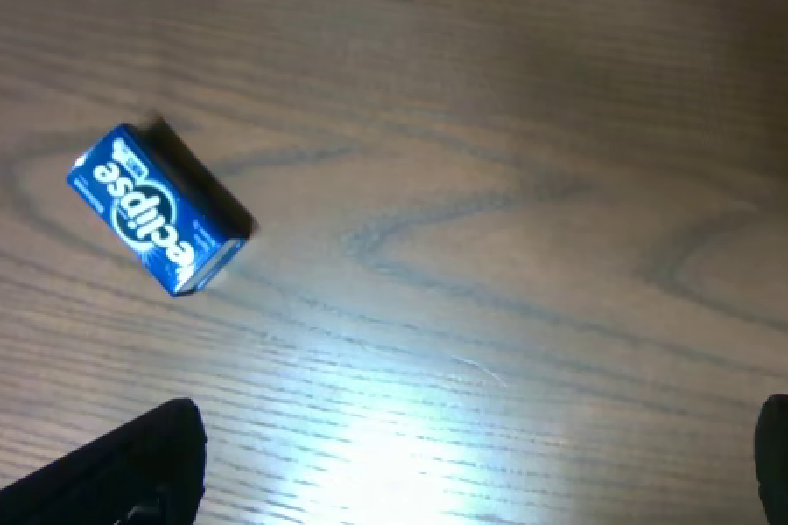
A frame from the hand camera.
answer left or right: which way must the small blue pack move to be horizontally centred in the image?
right
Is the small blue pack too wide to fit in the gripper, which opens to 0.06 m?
Nope
